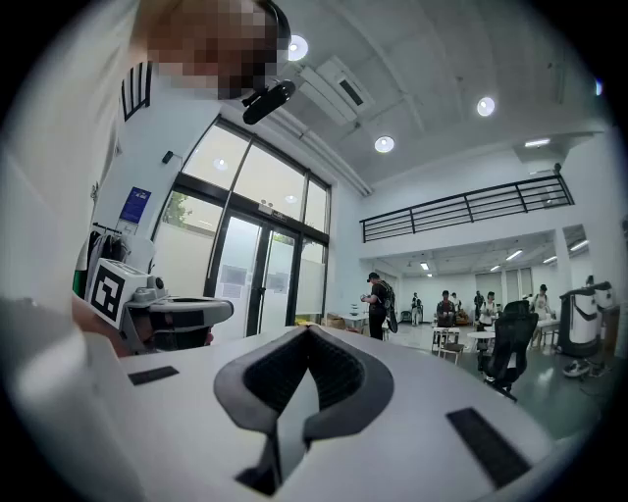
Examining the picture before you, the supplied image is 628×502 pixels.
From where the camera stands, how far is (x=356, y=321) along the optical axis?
322.4cm

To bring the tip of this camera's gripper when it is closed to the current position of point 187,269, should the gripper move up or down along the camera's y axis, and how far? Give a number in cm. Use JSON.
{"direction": "down", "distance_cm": 18.7}

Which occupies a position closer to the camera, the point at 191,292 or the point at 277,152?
the point at 191,292

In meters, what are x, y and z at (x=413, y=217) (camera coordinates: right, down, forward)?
(2.887, -1.015, 3.637)

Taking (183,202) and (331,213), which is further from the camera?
(331,213)

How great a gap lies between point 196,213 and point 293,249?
200.4 cm

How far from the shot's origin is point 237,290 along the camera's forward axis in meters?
2.313

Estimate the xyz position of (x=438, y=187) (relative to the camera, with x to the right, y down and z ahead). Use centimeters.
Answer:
(356.1, -183.7, 320.7)

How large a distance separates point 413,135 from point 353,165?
7.794 feet

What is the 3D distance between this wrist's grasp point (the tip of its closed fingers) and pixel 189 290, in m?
2.524

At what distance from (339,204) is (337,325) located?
3195mm

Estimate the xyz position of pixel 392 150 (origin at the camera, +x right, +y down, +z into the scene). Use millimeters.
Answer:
(2841, -3615, 4220)

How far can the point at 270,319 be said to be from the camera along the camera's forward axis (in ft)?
8.696

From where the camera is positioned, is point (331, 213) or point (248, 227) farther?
point (331, 213)

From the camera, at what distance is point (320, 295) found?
3.652 m

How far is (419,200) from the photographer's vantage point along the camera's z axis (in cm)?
357.0

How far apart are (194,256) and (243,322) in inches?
53.19

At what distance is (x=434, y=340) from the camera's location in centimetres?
259.8

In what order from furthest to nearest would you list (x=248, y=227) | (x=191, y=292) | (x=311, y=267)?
(x=311, y=267) > (x=248, y=227) > (x=191, y=292)

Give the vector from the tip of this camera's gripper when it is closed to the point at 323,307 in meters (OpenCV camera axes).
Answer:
(0.317, 1.339, 3.548)

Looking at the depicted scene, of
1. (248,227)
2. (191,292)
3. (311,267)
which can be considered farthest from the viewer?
(311,267)

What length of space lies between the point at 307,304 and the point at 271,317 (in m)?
0.964

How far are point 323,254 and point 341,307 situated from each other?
1469mm

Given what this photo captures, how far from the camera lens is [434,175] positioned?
3322 millimetres

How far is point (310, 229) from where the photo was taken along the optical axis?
3.555 meters

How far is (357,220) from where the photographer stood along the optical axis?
15.633 feet

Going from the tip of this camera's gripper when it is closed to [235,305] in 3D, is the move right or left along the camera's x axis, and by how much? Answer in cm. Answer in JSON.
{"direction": "left", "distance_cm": 125.0}
